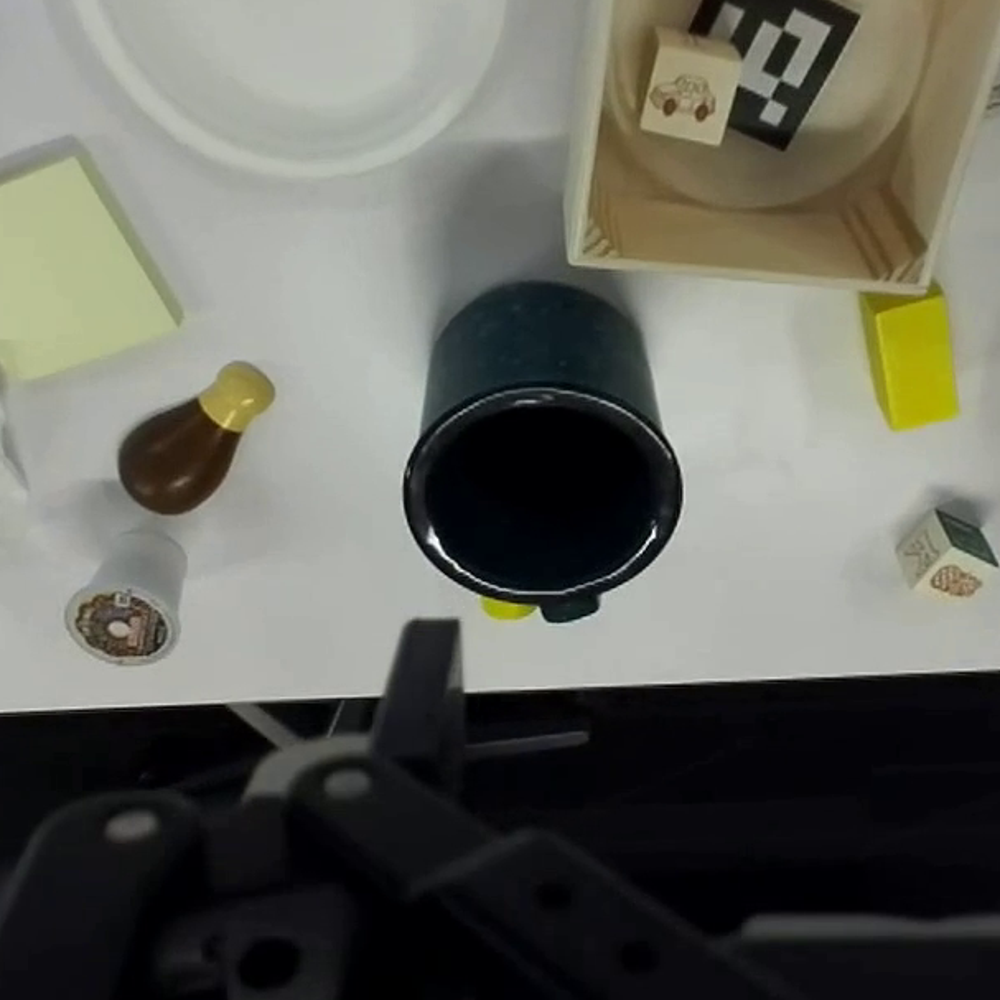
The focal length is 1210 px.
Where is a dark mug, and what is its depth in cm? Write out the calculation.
Location: (541, 457)
Edge pixels: (518, 602), (587, 289)
Span in the image = √((587 − 518)² + (602 − 289)²) = 321 px
Physical span ≈ 12.9 cm
Depth = focal length × physical span / span in the image = 1210 × 12.9 / 321 = 48.6 cm
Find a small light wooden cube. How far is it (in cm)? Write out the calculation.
Location: (689, 86)
Edge pixels: (679, 139), (701, 38)
Span in the image = √((701 − 679)² + (139 − 38)²) = 103 px
Physical span ≈ 3.4 cm
Depth = focal length × physical span / span in the image = 1210 × 3.4 / 103 = 39.9 cm
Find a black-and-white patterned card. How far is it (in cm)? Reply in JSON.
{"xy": [786, 51], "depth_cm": 43.5}
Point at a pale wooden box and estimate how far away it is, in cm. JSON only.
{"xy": [755, 244], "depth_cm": 45.2}
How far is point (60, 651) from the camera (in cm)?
61.3
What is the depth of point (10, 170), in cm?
46.2
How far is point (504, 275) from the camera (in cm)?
49.6
